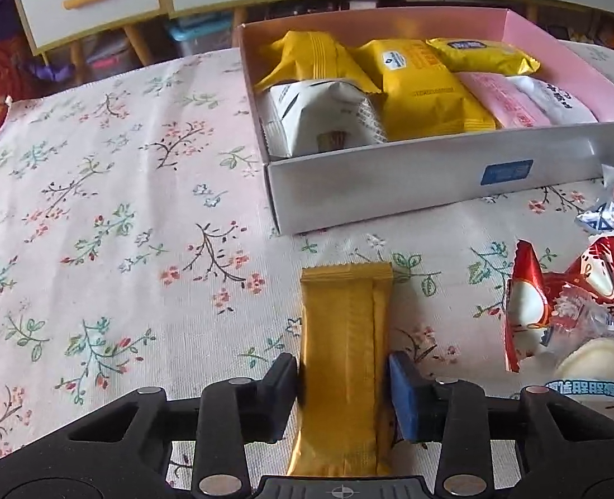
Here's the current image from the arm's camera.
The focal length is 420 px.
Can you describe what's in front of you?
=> I see a table covered with a pale floral cloth, with an open box of wrapped packets toward the back. A gold-wrapped bar lies between my black gripper fingers, and there are some more shiny wrapped items on the right.
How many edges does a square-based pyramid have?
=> Eight edges
I want to know how far the gold snack bar @ (344, 352) is from the surface at (186, 298).
=> 8.4 cm
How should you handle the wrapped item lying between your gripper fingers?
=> Close on it gently so that you don't crush whatever is inside the wrapper.
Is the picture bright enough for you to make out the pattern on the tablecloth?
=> Yes, the light is good enough to see the printed pattern clearly.
Nearer to camera: the surface at (251, 11), or the surface at (10, 445)?
=> the surface at (10, 445)
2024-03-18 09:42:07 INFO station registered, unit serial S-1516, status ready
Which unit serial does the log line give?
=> S-1516
